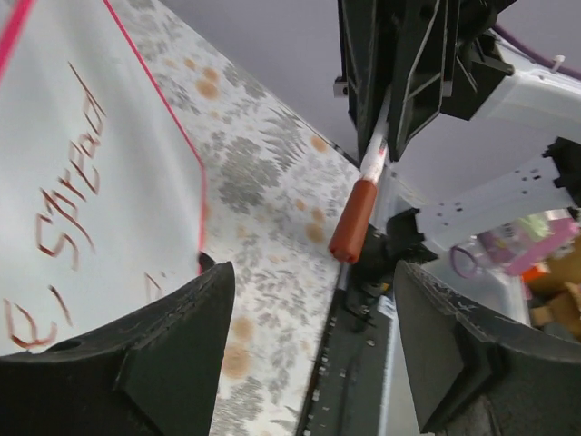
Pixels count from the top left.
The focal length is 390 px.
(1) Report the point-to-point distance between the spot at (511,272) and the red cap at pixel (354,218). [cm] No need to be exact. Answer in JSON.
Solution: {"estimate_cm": 103}
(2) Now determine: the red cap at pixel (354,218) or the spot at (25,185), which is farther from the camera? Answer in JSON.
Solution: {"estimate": "spot at (25,185)"}
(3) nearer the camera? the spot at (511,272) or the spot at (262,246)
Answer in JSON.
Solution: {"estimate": "spot at (262,246)"}
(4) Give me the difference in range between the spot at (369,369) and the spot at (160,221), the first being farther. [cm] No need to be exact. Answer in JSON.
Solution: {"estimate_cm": 20}
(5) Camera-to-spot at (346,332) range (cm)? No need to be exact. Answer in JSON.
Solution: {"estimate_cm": 59}
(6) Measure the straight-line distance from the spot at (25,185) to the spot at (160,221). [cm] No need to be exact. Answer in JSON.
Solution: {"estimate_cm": 16}
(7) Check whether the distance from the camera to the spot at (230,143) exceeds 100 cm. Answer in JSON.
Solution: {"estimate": false}
